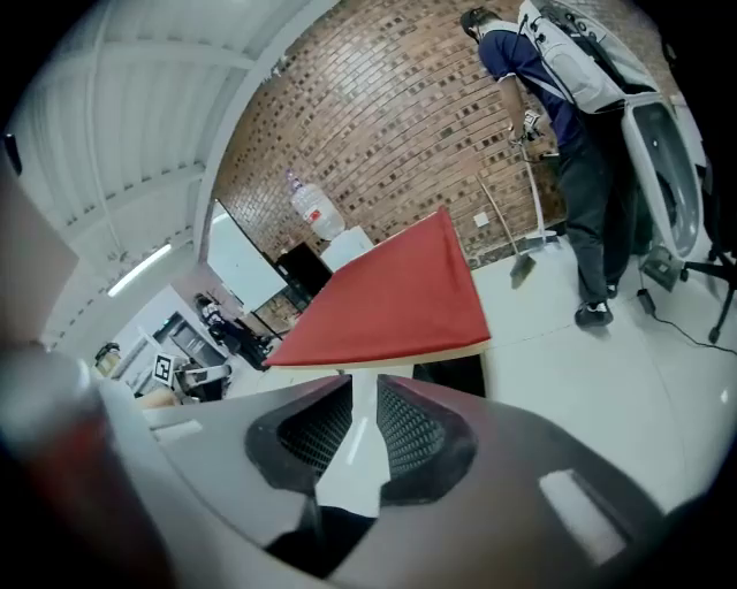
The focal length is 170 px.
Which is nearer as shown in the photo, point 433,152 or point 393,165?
point 433,152

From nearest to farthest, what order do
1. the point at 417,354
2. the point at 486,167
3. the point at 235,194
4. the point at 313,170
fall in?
the point at 417,354, the point at 486,167, the point at 313,170, the point at 235,194

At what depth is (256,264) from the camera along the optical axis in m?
1.319

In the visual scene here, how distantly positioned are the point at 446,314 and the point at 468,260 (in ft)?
4.564

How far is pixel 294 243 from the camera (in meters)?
1.793

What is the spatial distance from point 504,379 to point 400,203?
1.338m

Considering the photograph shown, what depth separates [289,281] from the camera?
1328 millimetres

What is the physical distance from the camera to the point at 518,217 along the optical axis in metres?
1.022

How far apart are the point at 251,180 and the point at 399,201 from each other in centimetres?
156.3

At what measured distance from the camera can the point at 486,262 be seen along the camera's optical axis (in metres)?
1.311

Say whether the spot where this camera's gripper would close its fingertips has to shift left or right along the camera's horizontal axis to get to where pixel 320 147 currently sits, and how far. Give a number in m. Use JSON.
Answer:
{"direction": "left", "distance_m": 0.359}

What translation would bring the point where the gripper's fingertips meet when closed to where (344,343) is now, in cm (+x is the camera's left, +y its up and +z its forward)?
(3.5, -4.6, 22.5)

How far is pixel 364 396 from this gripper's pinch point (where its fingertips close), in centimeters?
122.3

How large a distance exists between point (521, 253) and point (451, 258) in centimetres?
141.2

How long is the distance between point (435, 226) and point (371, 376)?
1.130m

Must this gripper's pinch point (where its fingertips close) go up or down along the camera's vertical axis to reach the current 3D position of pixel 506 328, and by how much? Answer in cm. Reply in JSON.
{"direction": "down", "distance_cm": 15.3}

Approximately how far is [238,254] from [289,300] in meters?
0.708

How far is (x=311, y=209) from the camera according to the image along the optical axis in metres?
1.165

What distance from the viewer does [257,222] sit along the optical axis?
1813 mm

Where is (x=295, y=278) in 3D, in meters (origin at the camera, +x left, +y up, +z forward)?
(0.669, 0.127, 1.575)

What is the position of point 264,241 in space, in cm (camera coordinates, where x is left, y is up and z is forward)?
(128.0, 64.7, 196.4)

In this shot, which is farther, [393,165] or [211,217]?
[211,217]

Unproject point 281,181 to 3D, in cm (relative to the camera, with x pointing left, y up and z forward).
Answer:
(81.2, 106.7, 141.1)

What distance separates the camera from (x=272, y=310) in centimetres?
216.3

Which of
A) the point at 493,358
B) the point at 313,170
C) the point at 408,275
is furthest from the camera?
the point at 313,170

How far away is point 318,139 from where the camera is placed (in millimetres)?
1102

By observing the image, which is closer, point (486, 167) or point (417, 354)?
point (417, 354)
